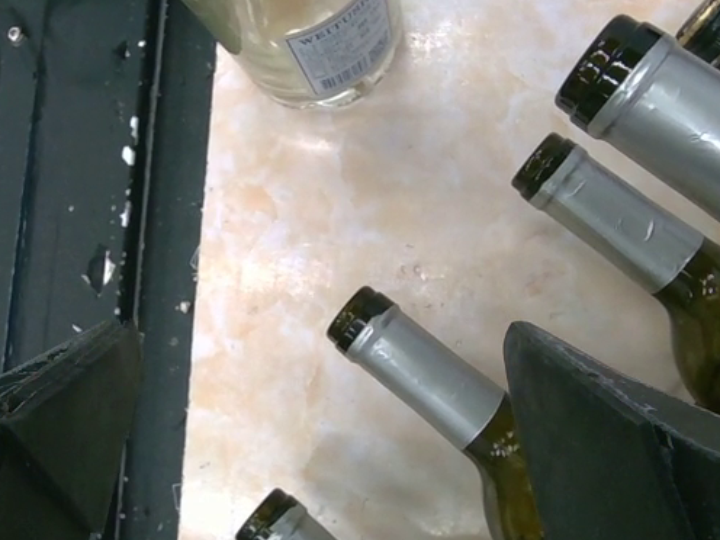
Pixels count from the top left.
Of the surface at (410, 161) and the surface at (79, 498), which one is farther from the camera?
surface at (410, 161)
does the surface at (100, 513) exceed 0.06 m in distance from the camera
yes
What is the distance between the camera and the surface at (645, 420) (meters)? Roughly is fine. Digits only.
0.09
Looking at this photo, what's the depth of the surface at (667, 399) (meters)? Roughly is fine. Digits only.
0.10
